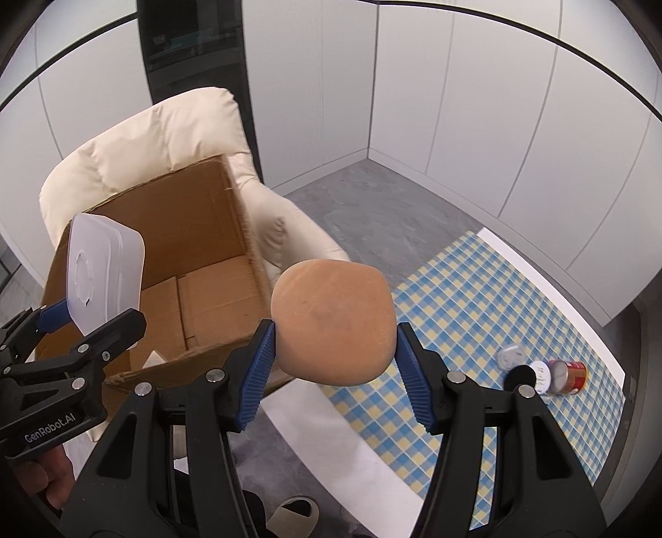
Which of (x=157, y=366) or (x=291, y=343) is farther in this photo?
(x=157, y=366)

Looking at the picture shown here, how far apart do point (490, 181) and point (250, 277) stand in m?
1.132

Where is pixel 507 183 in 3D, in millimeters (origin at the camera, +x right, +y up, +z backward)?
(802, 352, -929)

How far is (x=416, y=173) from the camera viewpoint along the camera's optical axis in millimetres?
1326

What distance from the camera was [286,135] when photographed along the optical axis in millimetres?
1046

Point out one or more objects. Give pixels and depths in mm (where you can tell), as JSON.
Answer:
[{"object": "white round lid", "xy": [540, 375]}, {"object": "clear cap", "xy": [511, 358]}, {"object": "red can", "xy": [573, 375]}, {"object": "blue-and-yellow checked cloth", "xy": [476, 298], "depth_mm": 368}]

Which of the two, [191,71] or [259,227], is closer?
[259,227]

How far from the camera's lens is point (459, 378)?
2.72 inches

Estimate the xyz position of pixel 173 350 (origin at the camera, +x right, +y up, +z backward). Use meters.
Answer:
(-0.255, -0.146, -0.333)

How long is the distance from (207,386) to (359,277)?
0.259 ft

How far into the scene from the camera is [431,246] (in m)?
1.056

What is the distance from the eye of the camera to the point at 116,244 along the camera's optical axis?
0.095m

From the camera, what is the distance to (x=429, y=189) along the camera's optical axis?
131.5 cm

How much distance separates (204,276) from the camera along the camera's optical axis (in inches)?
16.83

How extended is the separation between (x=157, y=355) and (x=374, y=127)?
149.8 cm

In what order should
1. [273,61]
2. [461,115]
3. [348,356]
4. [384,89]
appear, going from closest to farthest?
[348,356], [273,61], [461,115], [384,89]

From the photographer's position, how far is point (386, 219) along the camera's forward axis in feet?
3.809

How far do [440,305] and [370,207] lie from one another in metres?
0.913
